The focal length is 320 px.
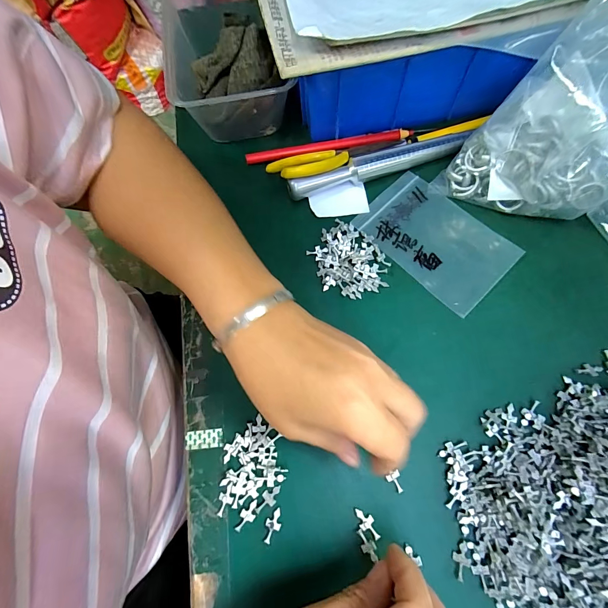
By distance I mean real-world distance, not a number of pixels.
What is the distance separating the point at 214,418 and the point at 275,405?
0.094 meters

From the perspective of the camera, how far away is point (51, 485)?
0.530ft

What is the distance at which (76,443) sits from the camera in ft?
0.566

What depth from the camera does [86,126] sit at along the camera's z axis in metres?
0.176

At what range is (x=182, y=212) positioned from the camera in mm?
196

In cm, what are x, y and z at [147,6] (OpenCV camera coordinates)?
(-63.0, -119.5, 128.0)

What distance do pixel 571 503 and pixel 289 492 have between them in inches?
7.15

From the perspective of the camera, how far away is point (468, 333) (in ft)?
0.826

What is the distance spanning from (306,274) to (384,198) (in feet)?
0.335

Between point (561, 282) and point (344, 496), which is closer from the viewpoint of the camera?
point (344, 496)

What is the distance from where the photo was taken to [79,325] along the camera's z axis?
0.178 m

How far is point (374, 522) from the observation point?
213mm

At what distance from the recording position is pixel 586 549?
19.3 cm

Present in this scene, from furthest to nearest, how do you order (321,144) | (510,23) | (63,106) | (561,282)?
(321,144) → (561,282) → (510,23) → (63,106)

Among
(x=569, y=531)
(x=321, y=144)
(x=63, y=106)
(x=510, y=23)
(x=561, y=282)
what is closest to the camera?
(x=63, y=106)

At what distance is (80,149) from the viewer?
18.1 cm

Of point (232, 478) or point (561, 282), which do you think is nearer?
point (232, 478)

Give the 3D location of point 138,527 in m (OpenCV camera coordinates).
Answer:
(-0.108, 0.146, 0.208)

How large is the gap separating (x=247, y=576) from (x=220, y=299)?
18.2 centimetres

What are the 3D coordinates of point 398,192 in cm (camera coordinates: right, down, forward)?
(8.6, -10.2, 29.1)

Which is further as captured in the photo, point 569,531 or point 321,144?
point 321,144

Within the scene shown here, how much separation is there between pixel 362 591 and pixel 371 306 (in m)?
0.179

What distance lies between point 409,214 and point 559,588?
0.280m
